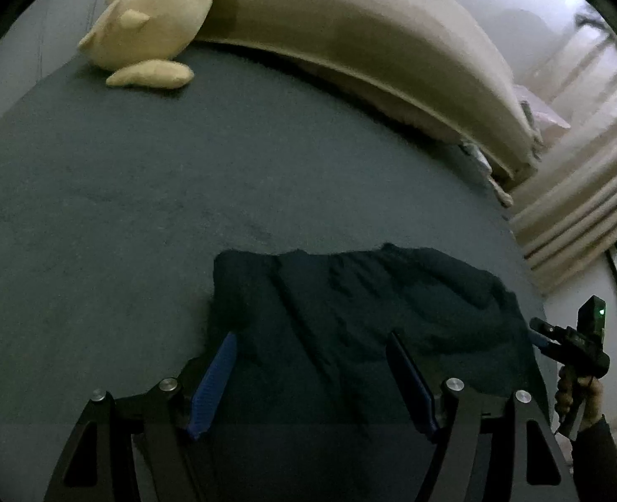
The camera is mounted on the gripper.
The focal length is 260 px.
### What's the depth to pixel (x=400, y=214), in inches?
12.8

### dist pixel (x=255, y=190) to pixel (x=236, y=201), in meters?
0.024

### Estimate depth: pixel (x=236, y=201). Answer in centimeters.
20.5

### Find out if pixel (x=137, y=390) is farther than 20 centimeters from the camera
no

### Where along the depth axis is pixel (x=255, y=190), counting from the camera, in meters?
0.221

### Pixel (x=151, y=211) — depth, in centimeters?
16.4

